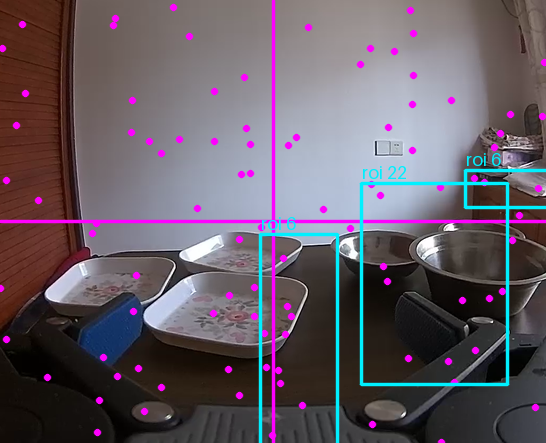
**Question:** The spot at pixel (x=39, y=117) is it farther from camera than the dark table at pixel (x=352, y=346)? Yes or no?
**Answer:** Yes.

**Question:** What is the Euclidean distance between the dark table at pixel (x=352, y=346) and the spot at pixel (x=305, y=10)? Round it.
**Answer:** Approximately 82 inches.

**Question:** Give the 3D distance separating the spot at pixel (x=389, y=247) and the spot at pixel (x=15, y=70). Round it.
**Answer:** Approximately 41 inches.

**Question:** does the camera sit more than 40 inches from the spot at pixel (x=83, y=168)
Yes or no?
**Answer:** Yes.

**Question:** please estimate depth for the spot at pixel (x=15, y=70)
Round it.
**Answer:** Approximately 34 inches.

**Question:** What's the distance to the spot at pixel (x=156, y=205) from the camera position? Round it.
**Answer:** Approximately 86 inches.

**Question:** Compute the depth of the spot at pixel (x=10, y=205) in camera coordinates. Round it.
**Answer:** Approximately 35 inches.

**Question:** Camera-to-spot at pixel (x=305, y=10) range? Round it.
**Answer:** Approximately 77 inches.

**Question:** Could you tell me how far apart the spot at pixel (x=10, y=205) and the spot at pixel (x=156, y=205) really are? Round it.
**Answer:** Approximately 51 inches.

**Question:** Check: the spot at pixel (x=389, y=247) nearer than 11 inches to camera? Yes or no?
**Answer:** No.

